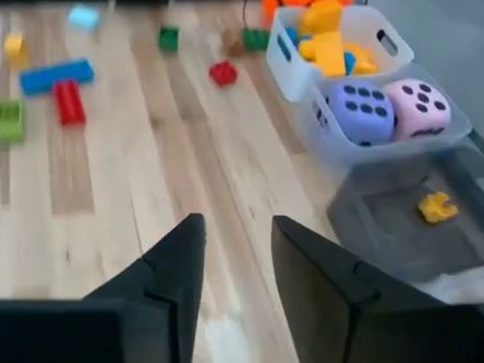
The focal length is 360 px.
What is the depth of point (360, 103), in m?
0.447
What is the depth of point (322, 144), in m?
0.470
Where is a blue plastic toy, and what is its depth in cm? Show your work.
Position in the image: (85, 15)
Edge pixels: (70, 12), (97, 21)
Size in the image = √((97 - 70)² + (21 - 12)²) = 28 px
Actual size ≈ 4.7 cm
Depth = focal length · actual size / size in the image = 360 · 4.7 / 28 = 60.4 cm
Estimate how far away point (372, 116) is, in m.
0.436
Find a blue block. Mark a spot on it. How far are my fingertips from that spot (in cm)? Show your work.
Where the fingertips would meet: at (239, 228), depth ≈ 10.9 cm
Blue block: at (38, 79), depth ≈ 48.4 cm
Ahead = object depth - fingertip depth = 48.4 - 10.9 = 37.5 cm
Right of the fingertips ≈ -23.9 cm
Down from the fingertips ≈ -14.1 cm
Total distance = √(ahead² + right² + down²) = √(37.5² + (-23.9)² + (-14.1)²) = 46.7 cm
